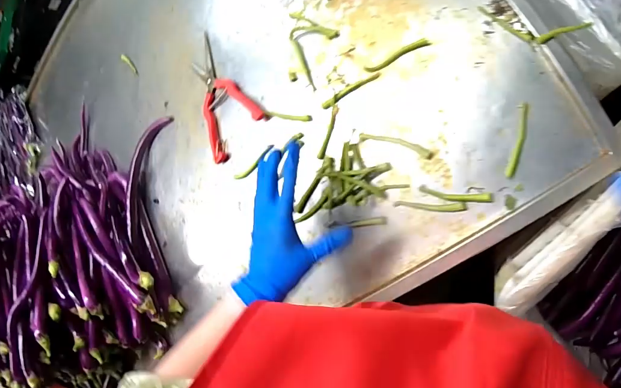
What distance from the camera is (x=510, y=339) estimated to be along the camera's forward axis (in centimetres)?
18.5

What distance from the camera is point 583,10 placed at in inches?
12.24

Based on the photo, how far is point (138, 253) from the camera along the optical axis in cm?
61.7

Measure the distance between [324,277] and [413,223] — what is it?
0.14m

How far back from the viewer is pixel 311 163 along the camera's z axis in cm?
48.7

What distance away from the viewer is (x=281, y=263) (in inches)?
14.78

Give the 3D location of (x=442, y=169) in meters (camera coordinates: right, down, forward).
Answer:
(0.152, -0.030, 0.409)

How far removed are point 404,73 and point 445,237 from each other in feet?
0.68

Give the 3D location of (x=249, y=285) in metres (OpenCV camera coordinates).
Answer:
(-0.067, 0.094, 0.381)

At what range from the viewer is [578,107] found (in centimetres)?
33.0

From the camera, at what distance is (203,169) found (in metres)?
0.58

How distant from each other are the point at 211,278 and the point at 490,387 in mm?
523

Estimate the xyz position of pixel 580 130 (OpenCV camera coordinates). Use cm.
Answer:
(29.7, -8.1, 33.1)

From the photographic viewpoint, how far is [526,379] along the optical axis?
0.17 meters

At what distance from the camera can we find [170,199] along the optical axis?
62.2 centimetres
